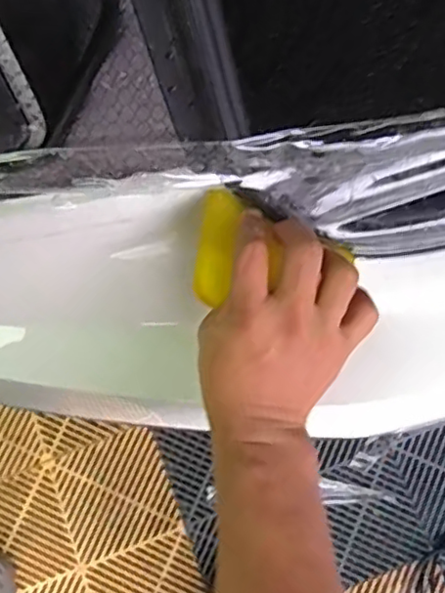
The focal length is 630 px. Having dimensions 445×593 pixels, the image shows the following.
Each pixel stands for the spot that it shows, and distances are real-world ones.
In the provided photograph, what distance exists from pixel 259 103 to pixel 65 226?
168mm

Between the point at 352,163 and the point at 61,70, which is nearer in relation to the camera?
the point at 61,70

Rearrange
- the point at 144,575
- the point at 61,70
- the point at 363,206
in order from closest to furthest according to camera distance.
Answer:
the point at 61,70, the point at 363,206, the point at 144,575

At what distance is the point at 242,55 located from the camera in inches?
17.93

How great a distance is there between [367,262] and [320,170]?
90 mm

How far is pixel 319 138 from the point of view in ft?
1.208

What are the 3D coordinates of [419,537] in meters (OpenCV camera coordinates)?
(0.338, 0.414, 1.073)

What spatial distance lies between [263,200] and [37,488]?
0.919 metres

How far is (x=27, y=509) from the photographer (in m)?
1.130

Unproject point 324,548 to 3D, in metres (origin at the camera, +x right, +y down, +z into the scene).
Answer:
(0.056, 0.137, 0.343)

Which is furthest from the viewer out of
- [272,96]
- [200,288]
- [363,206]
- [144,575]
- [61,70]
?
[144,575]

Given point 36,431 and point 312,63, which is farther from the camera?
point 36,431

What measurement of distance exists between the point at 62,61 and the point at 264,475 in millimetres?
248

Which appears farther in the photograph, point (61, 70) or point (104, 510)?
point (104, 510)

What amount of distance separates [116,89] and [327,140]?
0.126m

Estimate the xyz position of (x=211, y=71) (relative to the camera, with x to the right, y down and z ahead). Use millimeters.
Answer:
(-5, -117, 321)

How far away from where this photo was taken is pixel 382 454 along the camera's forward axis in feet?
3.618

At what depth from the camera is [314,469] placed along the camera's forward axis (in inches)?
14.15

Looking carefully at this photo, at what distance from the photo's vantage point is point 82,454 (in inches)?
44.61

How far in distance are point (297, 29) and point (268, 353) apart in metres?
0.257

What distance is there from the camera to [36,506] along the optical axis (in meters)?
1.130

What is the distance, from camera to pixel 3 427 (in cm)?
116.2

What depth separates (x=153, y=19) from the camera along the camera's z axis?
307mm
